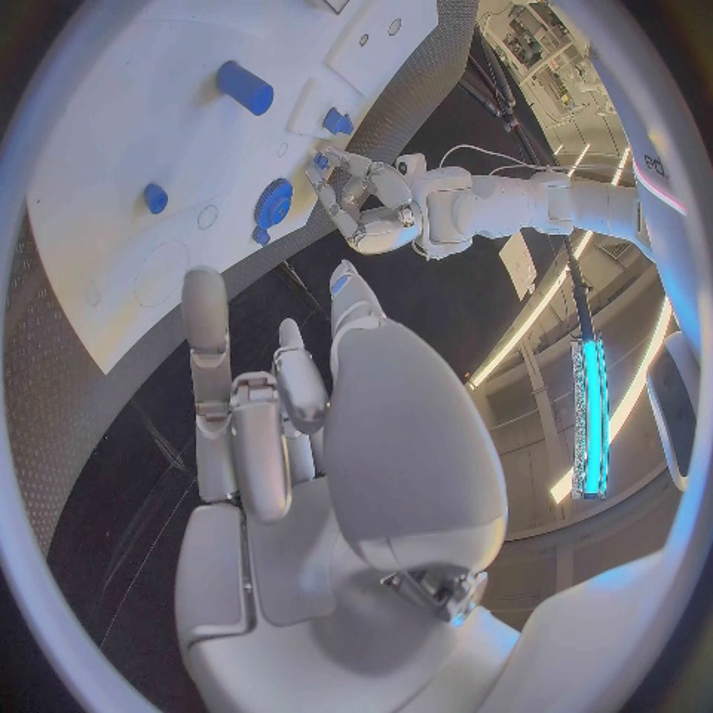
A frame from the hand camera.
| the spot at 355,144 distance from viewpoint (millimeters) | 299 |
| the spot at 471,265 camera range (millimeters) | 918 |
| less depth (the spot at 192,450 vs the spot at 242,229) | spot at 242,229 |
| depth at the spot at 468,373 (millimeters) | 1080 |
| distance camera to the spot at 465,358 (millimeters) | 1060 |
